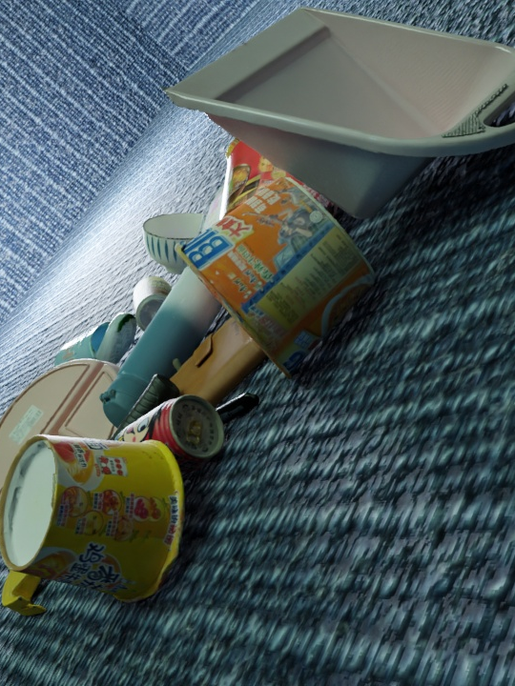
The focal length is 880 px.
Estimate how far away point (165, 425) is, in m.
0.763
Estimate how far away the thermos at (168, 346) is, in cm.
100.3
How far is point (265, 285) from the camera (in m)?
0.689
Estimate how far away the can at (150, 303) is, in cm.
121.5
